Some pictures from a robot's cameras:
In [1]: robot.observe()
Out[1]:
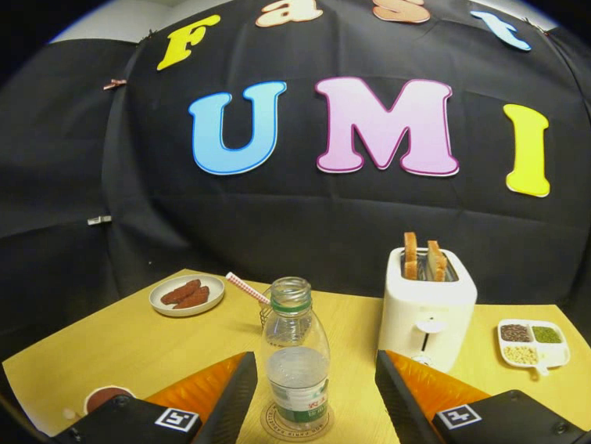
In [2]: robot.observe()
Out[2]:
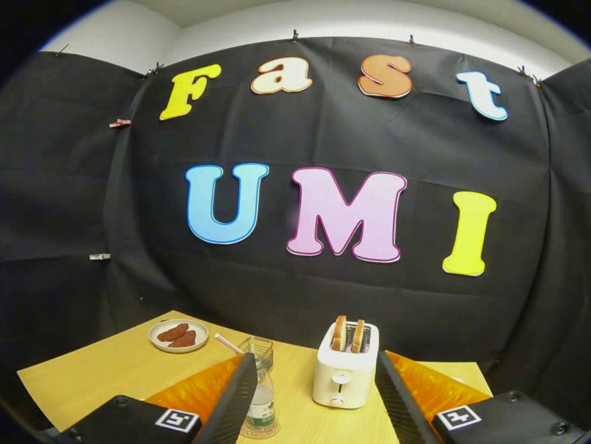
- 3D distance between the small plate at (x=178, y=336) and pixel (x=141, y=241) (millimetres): 571
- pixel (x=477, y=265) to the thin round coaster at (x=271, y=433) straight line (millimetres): 754
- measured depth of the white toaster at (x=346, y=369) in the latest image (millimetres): 399
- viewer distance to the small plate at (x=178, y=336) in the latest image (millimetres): 689
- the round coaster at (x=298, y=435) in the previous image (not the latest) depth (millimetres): 175
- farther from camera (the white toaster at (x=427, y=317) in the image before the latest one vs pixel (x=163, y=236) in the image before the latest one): pixel (x=163, y=236) in the image before the latest one
